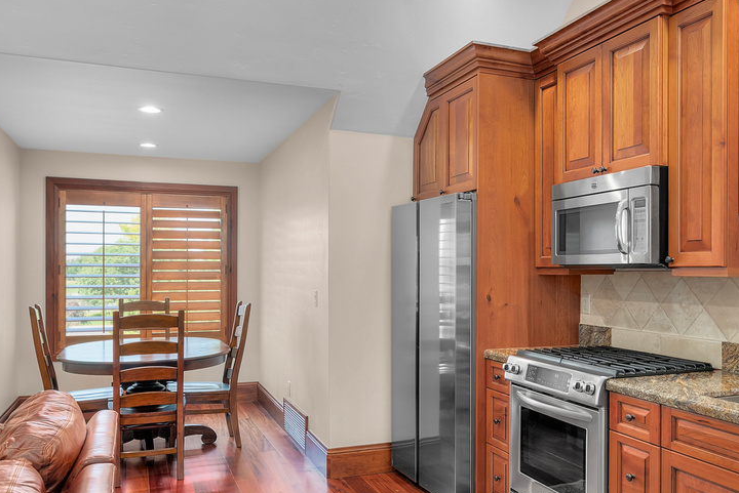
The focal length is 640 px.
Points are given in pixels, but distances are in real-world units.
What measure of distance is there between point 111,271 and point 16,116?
186 centimetres

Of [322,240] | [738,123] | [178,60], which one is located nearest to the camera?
[738,123]

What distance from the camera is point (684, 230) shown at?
246 cm

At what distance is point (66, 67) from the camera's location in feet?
12.4

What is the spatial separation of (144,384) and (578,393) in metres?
3.51

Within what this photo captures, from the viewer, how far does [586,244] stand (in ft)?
9.69

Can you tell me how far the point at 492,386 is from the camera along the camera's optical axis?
10.7 ft

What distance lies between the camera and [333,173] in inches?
164

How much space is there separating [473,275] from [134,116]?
297cm

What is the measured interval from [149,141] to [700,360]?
479cm

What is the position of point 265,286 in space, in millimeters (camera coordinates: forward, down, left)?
(6407, 399, 1012)

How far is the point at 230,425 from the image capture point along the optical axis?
4813 mm

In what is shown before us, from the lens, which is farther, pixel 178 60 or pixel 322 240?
pixel 322 240

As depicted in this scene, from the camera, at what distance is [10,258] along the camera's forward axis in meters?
5.83

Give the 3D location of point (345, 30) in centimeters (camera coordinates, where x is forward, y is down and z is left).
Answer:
(351, -116, 12)

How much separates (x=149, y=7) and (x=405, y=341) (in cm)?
228

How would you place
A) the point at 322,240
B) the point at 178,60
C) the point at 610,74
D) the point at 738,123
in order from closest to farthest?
the point at 738,123 < the point at 610,74 < the point at 178,60 < the point at 322,240

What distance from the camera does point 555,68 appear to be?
10.7 feet

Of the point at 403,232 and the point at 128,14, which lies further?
the point at 403,232

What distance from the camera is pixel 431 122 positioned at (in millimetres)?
4033

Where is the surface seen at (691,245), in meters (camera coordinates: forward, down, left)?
(2.43, -0.01, -1.28)

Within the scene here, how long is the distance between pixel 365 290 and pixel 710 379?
228 cm

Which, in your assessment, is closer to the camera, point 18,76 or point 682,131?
point 682,131
